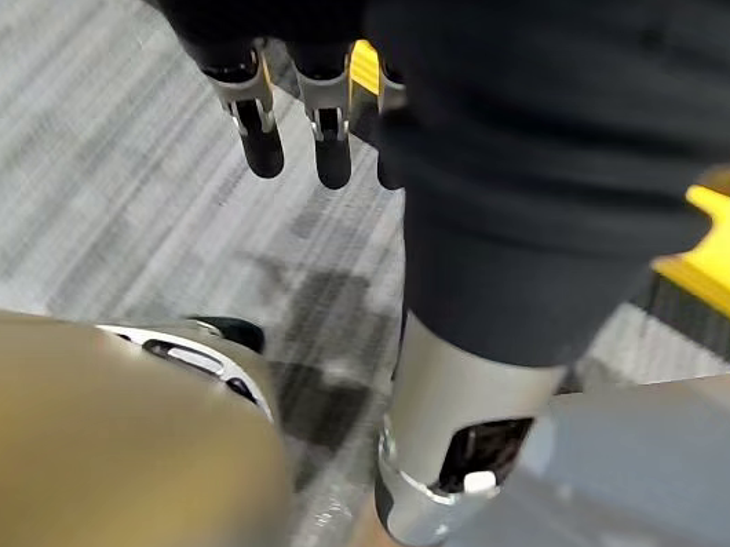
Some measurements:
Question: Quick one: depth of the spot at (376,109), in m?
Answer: 0.580

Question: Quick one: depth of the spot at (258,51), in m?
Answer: 0.127

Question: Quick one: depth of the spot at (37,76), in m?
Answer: 0.554

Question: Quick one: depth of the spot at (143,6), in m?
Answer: 0.599

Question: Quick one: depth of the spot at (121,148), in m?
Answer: 0.546

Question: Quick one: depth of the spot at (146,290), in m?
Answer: 0.504

